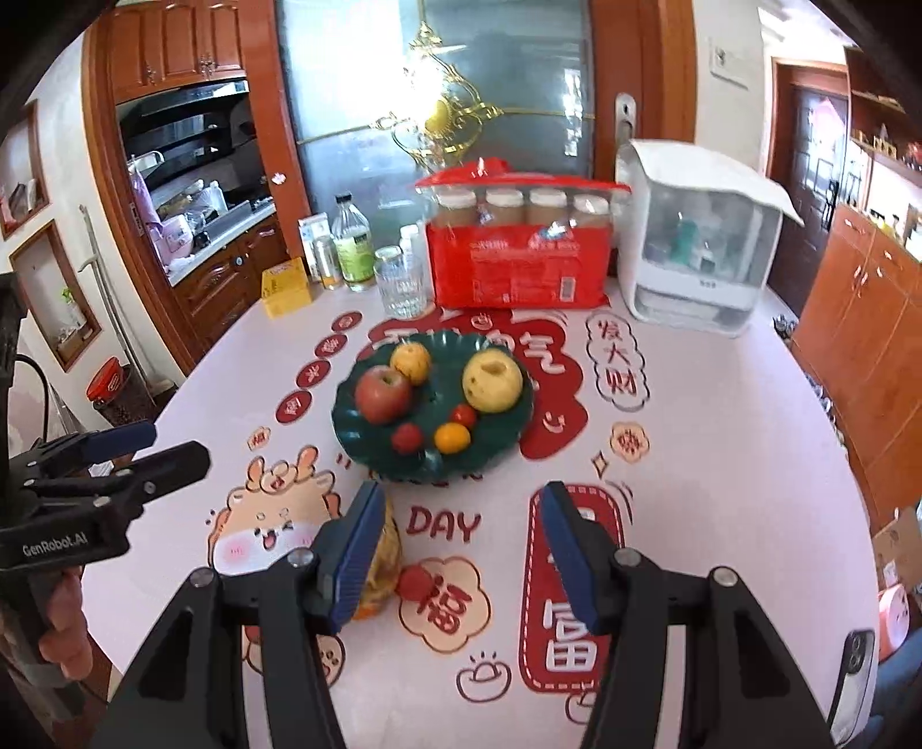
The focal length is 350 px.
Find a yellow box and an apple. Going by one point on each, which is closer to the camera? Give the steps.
Yellow box: pixel (286, 292), depth ≈ 61.8 cm
Apple: pixel (382, 391), depth ≈ 37.8 cm
Comparison: 37.8 < 61.8
Closer: apple
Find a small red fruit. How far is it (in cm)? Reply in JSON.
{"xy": [408, 438], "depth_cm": 36.2}
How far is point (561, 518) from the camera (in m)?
0.097
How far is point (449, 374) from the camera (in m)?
0.457
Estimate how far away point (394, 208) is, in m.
0.648
